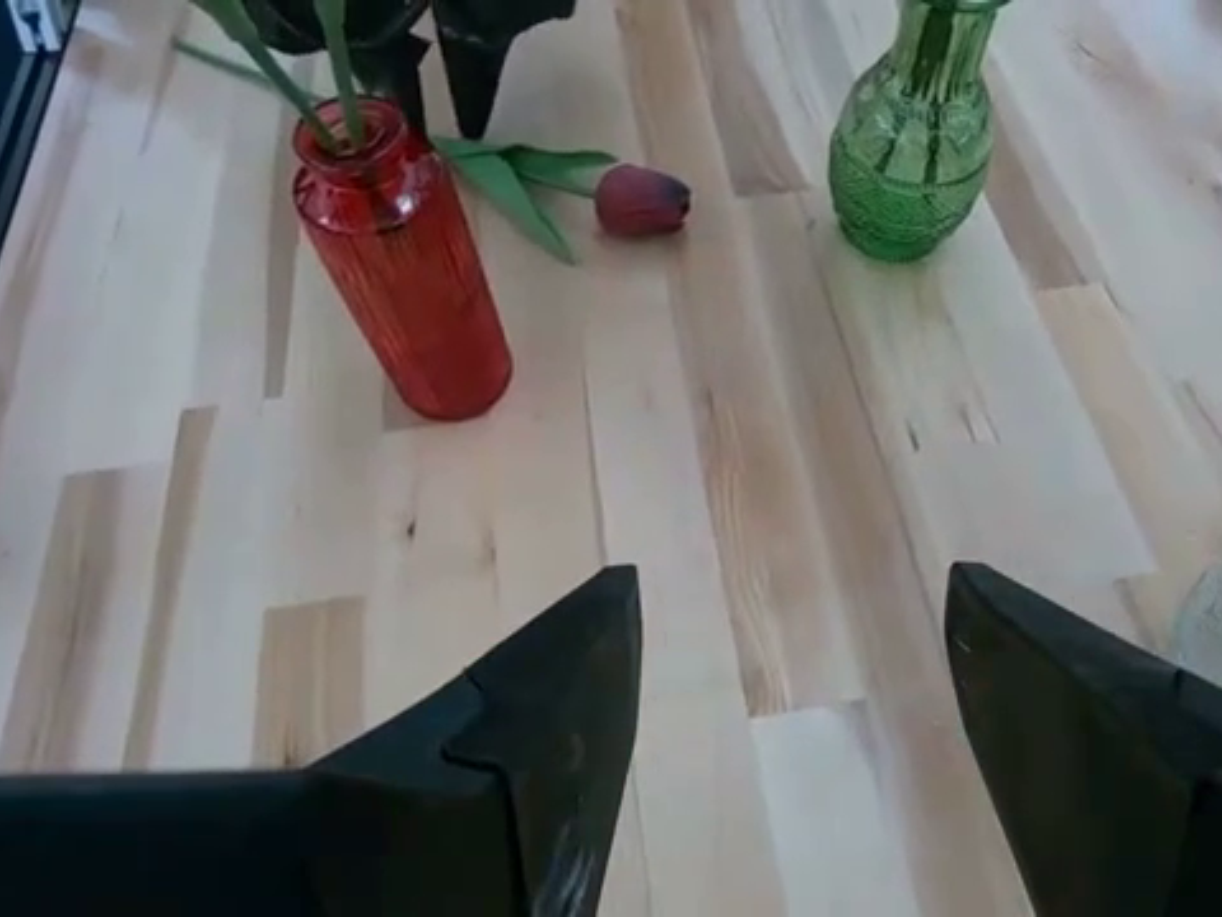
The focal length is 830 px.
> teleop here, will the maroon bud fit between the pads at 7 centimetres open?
Yes
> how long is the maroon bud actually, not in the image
close to 4.5 centimetres
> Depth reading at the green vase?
35.3 centimetres.
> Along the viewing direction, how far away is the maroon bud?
Maybe 39.6 centimetres.
